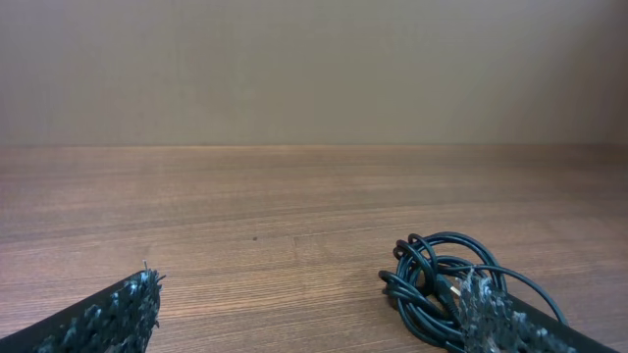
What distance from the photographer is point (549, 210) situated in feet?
1.656

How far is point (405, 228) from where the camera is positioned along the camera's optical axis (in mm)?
427

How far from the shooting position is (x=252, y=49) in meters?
0.543

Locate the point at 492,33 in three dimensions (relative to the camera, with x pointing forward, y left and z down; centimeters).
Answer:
(62.2, -35.0, -28.4)

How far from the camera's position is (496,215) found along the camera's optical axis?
0.478 metres

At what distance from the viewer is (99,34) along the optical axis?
1.593ft

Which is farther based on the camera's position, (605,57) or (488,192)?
(605,57)

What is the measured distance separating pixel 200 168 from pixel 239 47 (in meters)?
0.215

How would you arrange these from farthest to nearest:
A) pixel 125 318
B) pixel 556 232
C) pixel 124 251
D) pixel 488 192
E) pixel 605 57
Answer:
pixel 605 57 > pixel 488 192 > pixel 556 232 > pixel 124 251 > pixel 125 318

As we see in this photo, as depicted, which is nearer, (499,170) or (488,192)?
(488,192)

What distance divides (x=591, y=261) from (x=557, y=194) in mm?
187

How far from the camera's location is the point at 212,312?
0.288 m

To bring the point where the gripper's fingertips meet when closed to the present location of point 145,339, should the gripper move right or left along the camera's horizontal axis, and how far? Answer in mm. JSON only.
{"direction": "left", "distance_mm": 47}

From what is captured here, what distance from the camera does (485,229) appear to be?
442 millimetres

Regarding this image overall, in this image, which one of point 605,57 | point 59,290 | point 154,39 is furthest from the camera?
point 605,57

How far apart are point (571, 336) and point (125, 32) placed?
60.9 cm

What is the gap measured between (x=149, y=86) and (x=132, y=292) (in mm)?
542

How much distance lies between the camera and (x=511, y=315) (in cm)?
7.4

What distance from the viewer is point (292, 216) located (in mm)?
428

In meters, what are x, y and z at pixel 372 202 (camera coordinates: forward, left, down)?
(0.479, -0.087, 0.038)

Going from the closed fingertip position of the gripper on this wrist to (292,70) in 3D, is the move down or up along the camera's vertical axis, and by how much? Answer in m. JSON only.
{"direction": "up", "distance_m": 0.228}

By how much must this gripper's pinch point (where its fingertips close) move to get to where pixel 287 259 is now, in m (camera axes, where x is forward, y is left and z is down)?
(0.261, 0.030, 0.058)

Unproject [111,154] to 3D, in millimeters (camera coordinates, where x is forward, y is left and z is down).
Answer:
(535, 344, -39)

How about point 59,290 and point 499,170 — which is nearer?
point 59,290

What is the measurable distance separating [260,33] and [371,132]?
29.1cm

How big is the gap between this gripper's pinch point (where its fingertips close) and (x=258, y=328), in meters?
0.213

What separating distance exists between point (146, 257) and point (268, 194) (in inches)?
7.17
